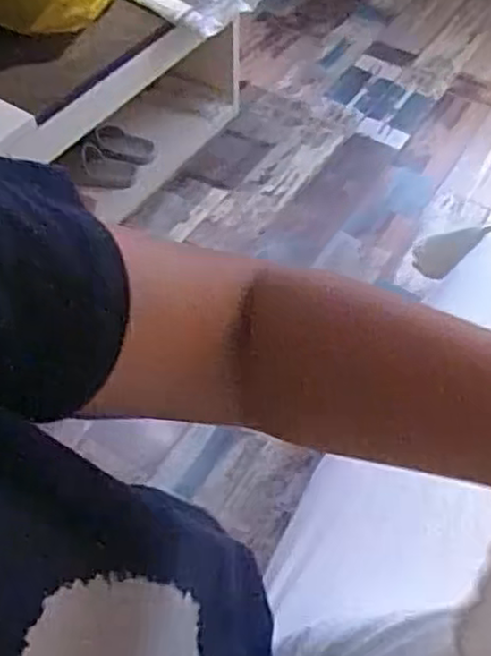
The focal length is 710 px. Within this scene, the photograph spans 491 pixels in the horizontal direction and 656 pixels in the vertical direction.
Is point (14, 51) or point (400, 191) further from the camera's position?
point (400, 191)

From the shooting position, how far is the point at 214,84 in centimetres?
177.3

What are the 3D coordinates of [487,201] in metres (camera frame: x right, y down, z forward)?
(0.625, -0.325, 1.767)

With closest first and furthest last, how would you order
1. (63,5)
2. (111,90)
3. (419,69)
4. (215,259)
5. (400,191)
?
(215,259), (63,5), (111,90), (400,191), (419,69)

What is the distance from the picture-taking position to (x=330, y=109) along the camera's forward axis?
6.117ft

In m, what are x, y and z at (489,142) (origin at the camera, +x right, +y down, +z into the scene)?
(0.664, -0.503, 1.852)

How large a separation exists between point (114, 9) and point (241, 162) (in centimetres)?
52.1

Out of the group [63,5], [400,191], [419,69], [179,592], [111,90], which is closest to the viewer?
[179,592]

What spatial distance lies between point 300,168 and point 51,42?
2.313ft

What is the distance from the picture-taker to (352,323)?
0.324 meters

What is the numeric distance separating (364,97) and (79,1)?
0.876 meters

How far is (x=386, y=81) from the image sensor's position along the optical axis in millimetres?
1934

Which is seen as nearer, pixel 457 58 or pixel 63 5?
pixel 63 5

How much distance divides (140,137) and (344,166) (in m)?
0.513

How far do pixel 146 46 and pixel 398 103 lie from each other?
0.834 m

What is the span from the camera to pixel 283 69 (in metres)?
1.901

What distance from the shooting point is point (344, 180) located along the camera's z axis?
5.743 feet

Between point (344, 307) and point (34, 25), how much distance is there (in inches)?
46.85

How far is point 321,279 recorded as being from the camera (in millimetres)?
331

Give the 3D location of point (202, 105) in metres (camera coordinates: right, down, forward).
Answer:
(-0.108, -0.566, 1.783)

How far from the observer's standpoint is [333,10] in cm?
204.7

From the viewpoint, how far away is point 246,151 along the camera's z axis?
1.799 m

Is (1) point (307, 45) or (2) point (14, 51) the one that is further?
(1) point (307, 45)
